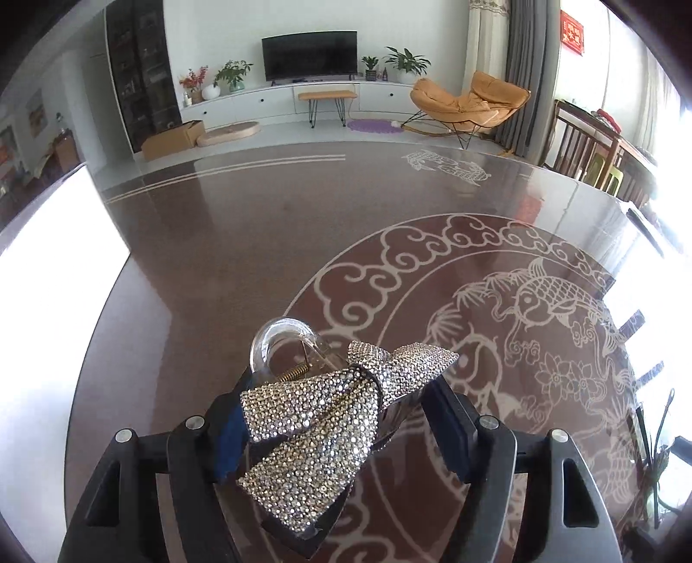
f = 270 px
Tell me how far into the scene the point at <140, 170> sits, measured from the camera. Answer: about 180.2 cm
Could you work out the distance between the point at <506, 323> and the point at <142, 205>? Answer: about 41.4 cm
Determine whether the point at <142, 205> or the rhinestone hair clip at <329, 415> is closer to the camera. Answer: the rhinestone hair clip at <329, 415>
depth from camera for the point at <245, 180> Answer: about 27.6 cm
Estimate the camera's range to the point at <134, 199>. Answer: about 28.7 cm
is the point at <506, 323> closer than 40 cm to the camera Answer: yes
